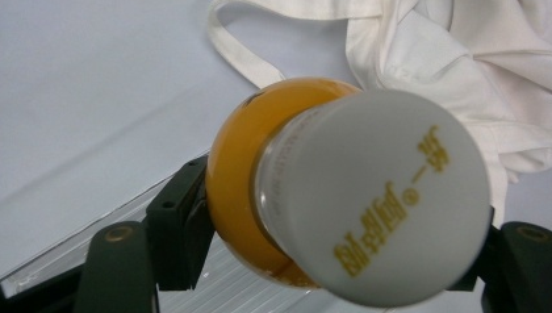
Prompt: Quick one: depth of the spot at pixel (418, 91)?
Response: 9.3in

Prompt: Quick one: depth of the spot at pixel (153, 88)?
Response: 9.7in

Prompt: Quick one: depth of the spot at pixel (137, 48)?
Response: 9.6in

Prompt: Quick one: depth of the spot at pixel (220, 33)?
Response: 9.9in

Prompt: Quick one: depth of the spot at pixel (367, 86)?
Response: 8.6in

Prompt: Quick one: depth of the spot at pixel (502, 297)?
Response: 2.4in

